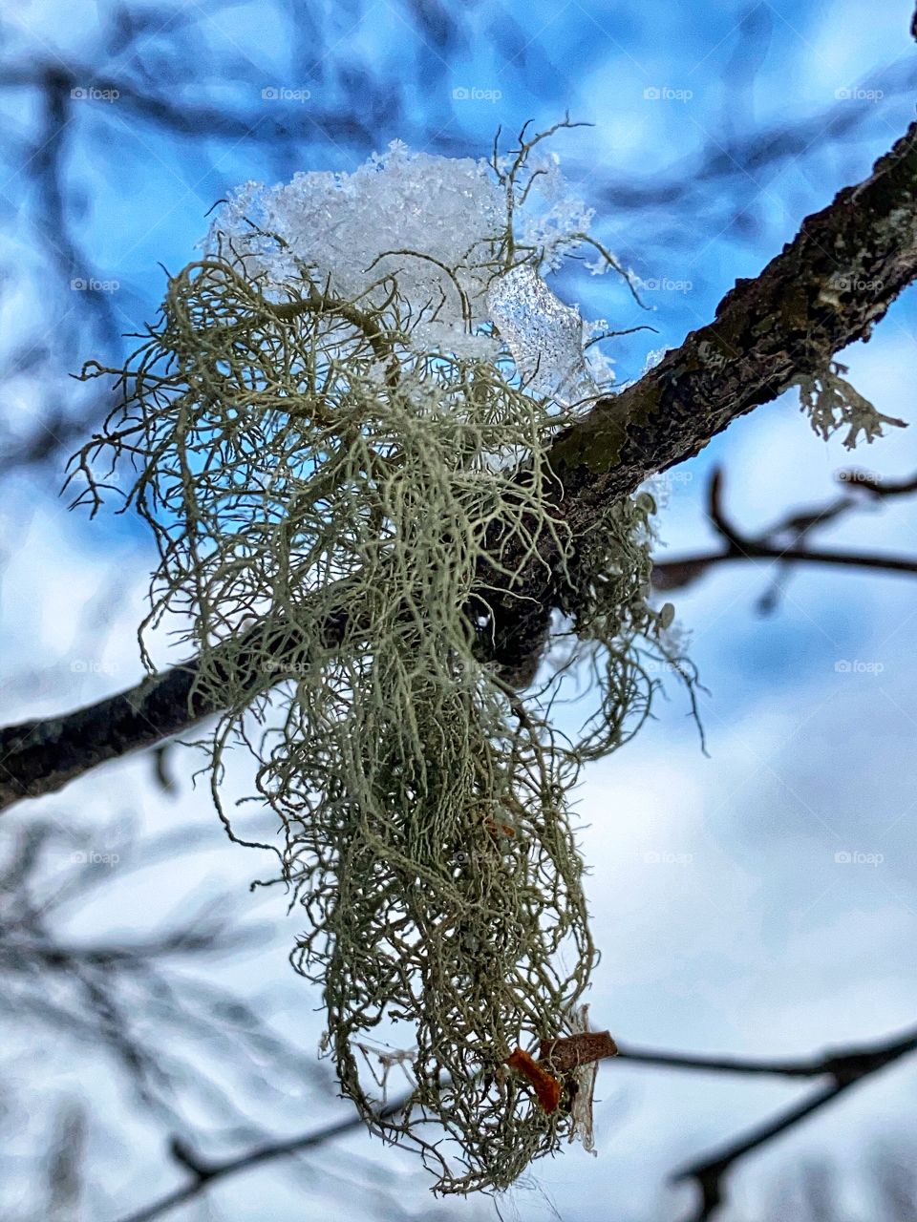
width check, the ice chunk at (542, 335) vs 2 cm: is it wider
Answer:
no
